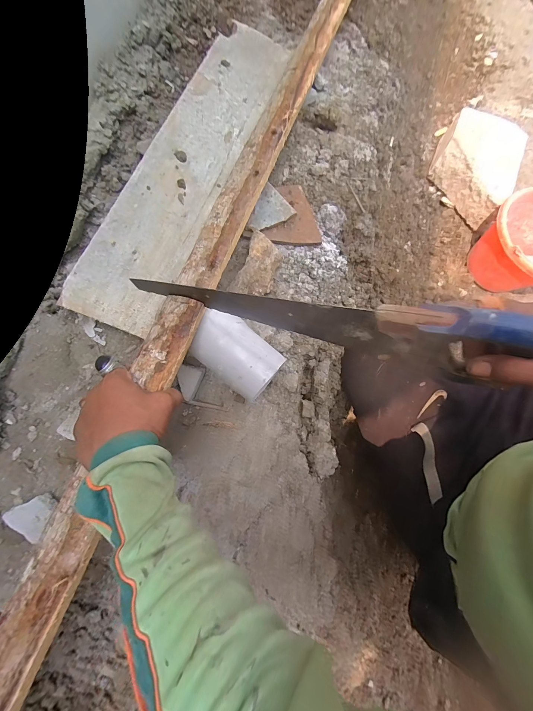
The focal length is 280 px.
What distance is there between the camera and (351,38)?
2.240 ft

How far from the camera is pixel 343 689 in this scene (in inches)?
16.58

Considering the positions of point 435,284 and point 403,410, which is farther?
point 435,284

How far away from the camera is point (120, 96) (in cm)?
53.5

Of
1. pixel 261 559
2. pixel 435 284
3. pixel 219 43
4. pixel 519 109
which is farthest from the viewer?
pixel 519 109

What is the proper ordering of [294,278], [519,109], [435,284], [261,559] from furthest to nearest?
[519,109] > [435,284] > [294,278] > [261,559]

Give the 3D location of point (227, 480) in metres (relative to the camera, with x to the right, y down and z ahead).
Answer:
(-0.062, 0.195, 0.444)

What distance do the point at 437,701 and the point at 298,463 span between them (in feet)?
1.535

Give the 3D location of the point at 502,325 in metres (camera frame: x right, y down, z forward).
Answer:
(0.195, -0.024, 0.234)

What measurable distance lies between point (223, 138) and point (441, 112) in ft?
2.707

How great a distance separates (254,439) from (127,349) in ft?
0.869

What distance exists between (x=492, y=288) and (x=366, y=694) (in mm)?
914

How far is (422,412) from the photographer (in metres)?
0.447

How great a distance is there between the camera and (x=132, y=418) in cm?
29.6

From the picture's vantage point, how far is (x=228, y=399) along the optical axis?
1.640ft

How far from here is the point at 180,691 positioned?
17.0 cm

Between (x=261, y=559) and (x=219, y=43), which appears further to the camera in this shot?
(x=219, y=43)

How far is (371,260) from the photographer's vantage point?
63.5 cm

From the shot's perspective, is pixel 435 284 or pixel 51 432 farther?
pixel 435 284

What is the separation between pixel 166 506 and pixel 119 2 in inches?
33.26

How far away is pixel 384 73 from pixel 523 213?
0.500 meters

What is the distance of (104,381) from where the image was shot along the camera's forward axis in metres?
0.325

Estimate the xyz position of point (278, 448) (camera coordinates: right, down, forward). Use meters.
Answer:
(0.020, 0.157, 0.478)
